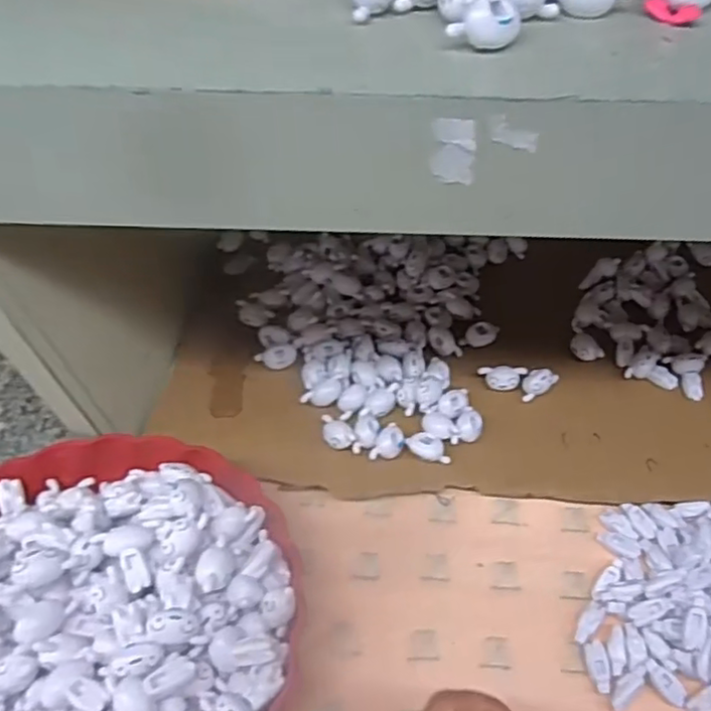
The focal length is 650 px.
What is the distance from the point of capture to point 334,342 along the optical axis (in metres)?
0.500

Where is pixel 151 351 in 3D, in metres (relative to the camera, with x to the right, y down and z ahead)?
(-0.137, 0.001, 0.493)

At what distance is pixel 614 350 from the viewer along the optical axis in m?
0.465

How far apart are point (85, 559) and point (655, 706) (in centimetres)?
32.3

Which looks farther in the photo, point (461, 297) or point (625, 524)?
point (461, 297)

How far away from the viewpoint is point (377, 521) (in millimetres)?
422

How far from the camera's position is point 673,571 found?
352 mm

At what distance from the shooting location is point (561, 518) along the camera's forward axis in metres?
0.407

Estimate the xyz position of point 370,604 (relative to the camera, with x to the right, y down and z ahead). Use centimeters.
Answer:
(1.2, 15.4, 39.1)

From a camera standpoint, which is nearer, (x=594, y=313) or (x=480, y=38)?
(x=480, y=38)

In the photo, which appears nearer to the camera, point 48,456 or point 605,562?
point 605,562

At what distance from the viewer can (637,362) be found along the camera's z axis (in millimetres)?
450

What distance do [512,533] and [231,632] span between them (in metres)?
0.180

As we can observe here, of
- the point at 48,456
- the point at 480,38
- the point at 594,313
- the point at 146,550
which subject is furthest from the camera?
the point at 594,313

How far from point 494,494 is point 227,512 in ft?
0.548

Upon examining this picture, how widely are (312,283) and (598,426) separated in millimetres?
251

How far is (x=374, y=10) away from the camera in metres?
0.274

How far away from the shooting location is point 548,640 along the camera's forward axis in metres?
0.362

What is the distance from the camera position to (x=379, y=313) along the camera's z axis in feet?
1.691

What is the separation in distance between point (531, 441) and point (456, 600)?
11.9cm

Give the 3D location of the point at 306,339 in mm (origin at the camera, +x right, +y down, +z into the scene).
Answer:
(-31, -9, 505)

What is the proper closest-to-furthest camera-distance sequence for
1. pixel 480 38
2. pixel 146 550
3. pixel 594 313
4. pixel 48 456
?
1. pixel 480 38
2. pixel 146 550
3. pixel 48 456
4. pixel 594 313

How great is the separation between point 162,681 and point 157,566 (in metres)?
0.070
